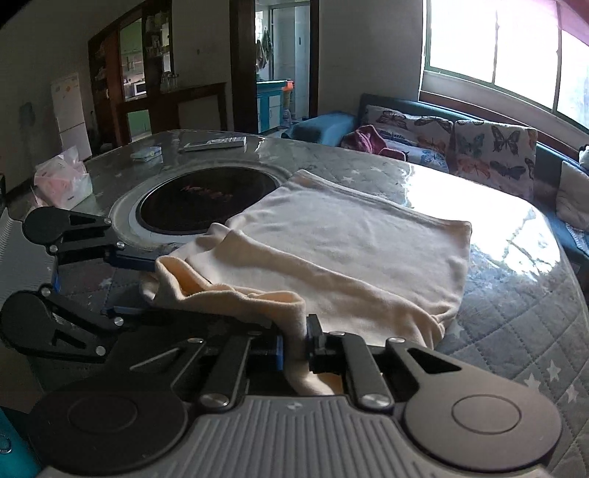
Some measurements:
Input: What's the range from the camera to the bench @ (515, 324), in m? Answer in a sentence.
Output: It's about 0.21 meters away.
Input: How far into the scene is the cloth @ (350, 235), counting from the camera, in m? Answer in a sentence.
Output: Its depth is about 0.32 meters.
Input: If I'm looking through this camera, how far away is the spot at (339, 36), in m? Tell me briefly.
Output: Roughly 1.55 meters.
Input: Quick one: the spot at (156, 81) or the spot at (391, 251), which is farther out from the camera? Answer in a sentence.
Output: The spot at (156, 81) is further away.
